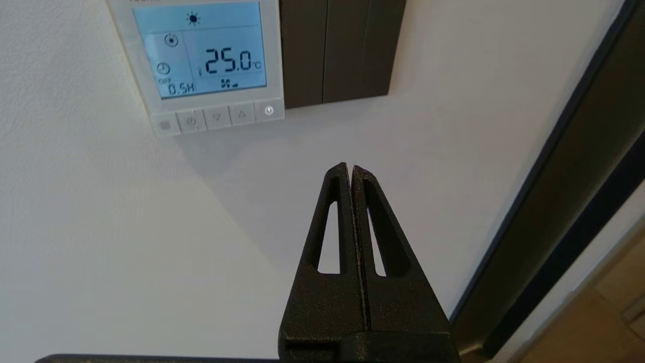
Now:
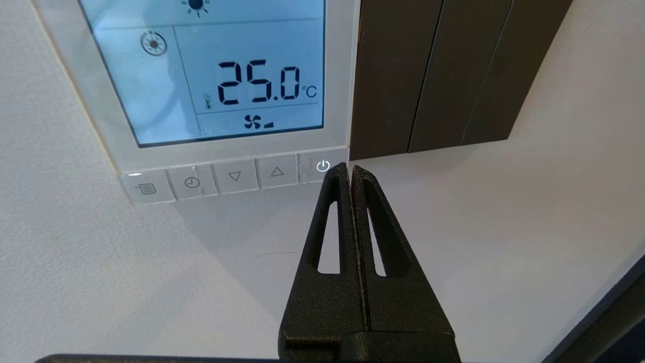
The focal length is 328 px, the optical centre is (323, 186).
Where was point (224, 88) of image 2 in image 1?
[209, 64]
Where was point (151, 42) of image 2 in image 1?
[170, 39]
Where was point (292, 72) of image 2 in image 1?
[246, 54]
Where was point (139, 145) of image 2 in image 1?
[161, 98]
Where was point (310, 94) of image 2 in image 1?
[257, 66]
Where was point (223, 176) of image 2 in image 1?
[209, 117]
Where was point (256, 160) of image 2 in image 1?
[228, 106]
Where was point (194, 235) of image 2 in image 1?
[191, 164]
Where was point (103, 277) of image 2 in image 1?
[130, 195]
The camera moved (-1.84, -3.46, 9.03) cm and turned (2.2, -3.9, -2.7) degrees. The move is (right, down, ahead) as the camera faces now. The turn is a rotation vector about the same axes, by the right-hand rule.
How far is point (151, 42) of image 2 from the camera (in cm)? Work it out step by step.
In image 1: (170, 39)
Lens distortion: small
With the camera's turn undone = (170, 39) rotated by (-2.2, 3.9, 2.7) degrees = (205, 51)
Parallax in x = 205 − 151 = 54 px
Pixels from centre = 205 − 323 = -118 px
Depth = (focal length × move right − pixels from centre × move ahead) / parallax = (328 × (-1.84) − (-118) × 9.03) / 54 = (-603.52 − (-1065.54)) / 54 = 462.02 / 54 = 8.6 cm
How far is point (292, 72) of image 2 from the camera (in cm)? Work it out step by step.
In image 1: (246, 54)
Lens distortion: small
With the camera's turn undone = (246, 54) rotated by (-2.2, 3.9, 2.7) degrees = (276, 67)
Parallax in x = 276 − 292 = -16 px
Pixels from centre = 276 − 323 = -47 px
Depth = (focal length × move right − pixels from centre × move ahead) / parallax = (328 × (-1.84) − (-47) × 9.03) / (-16) = (-603.52 − (-424.41)) / (-16) = -179.11 / (-16) = 11.2 cm
